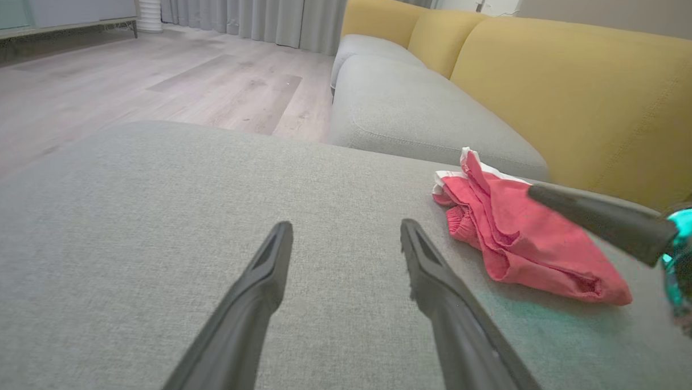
Does the camera see the point at (294, 28) from a shorter distance than the point at (411, 312)?
Answer: nope
Report the depth value at the point at (453, 25). [cm] Roughly is fine. Don't use digits.
Answer: one hundred sixty-six centimetres
Tell me which of the point at (174, 37) and the point at (631, 167) sits nearer to the lens.
Answer: the point at (631, 167)
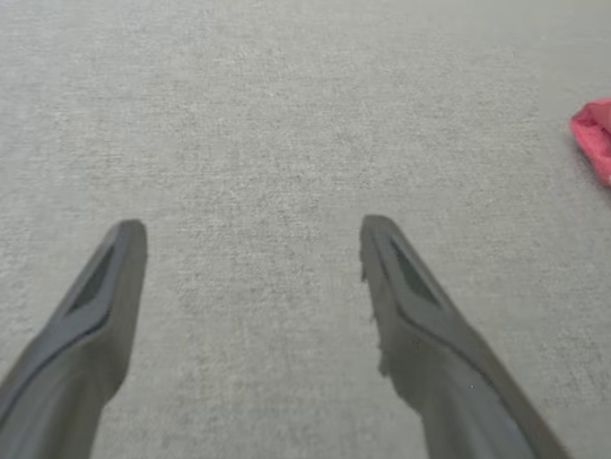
Does the camera see the point at (512, 130) from a shorter distance than the point at (455, 365)?
Answer: nope
Report the depth value at the point at (168, 280). [cm] Roughly is fine. Don't use digits.
Answer: eighteen centimetres
Tell me which of the point at (399, 348) and the point at (517, 102) sits nearer to the lens.
Answer: the point at (399, 348)
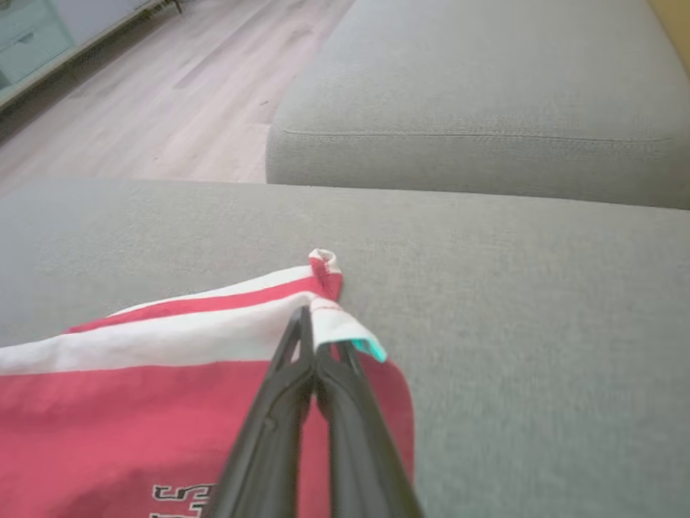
Does the camera see the point at (513, 442) from a shorter distance than the point at (158, 173)?
Answer: yep
Report the depth value at the point at (113, 135). [cm] Roughly is fine. Don't use digits.
Answer: one hundred forty-two centimetres
Tell me which of the point at (231, 129) and the point at (283, 70) sits nearer to the lens.
Answer: the point at (231, 129)
